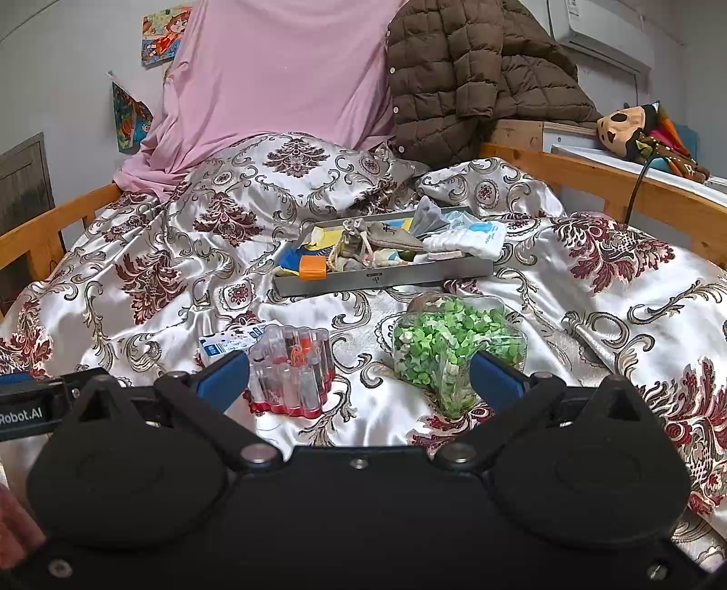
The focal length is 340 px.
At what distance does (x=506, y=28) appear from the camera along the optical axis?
72.2 centimetres

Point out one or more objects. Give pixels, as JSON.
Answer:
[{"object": "brown quilted jacket", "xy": [472, 76]}]

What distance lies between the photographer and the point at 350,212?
2.657 ft

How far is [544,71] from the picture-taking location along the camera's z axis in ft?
2.42

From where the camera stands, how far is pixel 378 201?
0.85m

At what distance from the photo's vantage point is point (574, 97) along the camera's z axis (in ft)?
2.33

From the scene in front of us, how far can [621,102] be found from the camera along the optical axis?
139.0cm

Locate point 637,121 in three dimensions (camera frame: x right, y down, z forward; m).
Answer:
(0.514, -0.299, 0.438)

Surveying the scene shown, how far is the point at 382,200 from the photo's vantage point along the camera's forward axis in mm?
854

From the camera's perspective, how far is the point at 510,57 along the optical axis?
2.474 feet

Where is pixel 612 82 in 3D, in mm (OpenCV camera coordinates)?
(1420, -1144, 1330)
